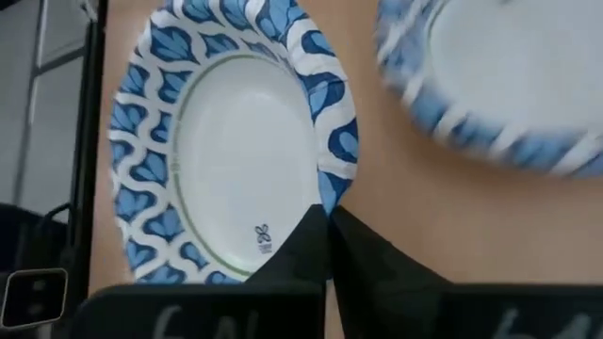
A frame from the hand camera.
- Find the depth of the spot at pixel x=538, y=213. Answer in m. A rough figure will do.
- I'd estimate 0.17 metres.
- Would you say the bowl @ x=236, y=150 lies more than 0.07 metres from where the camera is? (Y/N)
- Y
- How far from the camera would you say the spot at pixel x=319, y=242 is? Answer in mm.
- The spot at pixel x=319, y=242 sits about 73 millimetres away.
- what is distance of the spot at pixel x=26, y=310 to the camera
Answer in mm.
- Roughly 245 millimetres from the viewpoint.
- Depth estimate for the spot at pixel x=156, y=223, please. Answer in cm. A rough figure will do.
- I'd estimate 17 centimetres.
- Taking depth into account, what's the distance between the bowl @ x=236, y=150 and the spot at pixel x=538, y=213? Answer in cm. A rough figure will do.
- I get 17 centimetres.
